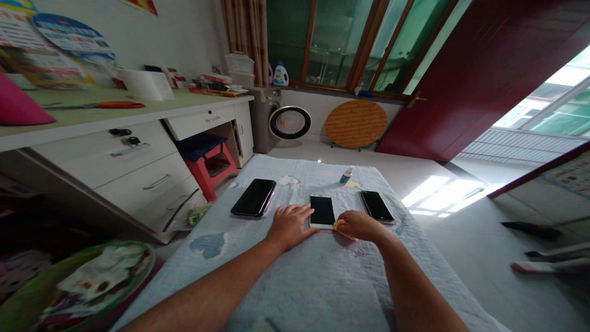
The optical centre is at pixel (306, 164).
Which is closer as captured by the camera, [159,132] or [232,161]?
[159,132]

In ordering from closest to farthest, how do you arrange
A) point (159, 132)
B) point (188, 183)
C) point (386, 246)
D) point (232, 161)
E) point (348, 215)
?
1. point (386, 246)
2. point (348, 215)
3. point (159, 132)
4. point (188, 183)
5. point (232, 161)

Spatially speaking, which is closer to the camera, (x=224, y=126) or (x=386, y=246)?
(x=386, y=246)

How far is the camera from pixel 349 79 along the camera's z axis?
1738 millimetres

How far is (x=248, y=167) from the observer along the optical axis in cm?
59.4

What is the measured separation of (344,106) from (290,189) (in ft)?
5.731

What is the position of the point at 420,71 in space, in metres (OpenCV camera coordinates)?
(1.256, -1.367, 1.583)

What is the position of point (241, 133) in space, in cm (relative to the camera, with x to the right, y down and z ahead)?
(-52.6, -32.0, 115.2)

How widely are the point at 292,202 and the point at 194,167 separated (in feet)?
2.257

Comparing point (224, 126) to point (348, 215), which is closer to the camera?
point (348, 215)

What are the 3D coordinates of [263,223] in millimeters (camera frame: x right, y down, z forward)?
(-114, 206, 371)

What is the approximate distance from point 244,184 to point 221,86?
943 mm

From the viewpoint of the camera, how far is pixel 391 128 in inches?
77.76

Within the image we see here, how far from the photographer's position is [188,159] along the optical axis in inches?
29.17

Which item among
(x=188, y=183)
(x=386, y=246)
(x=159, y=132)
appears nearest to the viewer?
(x=386, y=246)

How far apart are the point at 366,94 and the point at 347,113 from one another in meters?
0.358

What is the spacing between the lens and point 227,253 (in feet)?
0.985

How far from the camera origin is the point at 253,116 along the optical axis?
1.368 metres

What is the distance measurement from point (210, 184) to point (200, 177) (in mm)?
115

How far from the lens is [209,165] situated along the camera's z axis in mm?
1360

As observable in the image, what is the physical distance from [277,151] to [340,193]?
1.492m

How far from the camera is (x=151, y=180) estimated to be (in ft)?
1.828

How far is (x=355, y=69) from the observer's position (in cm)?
167.0
